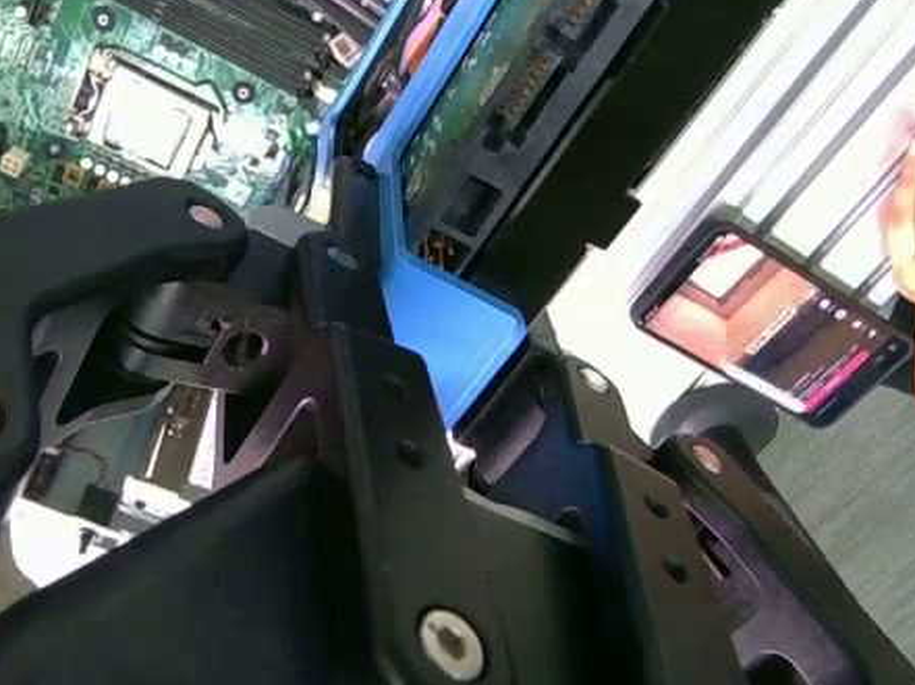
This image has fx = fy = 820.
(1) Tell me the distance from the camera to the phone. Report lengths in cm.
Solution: 47.2 cm
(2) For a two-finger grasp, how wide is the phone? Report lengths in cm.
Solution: 7.8 cm
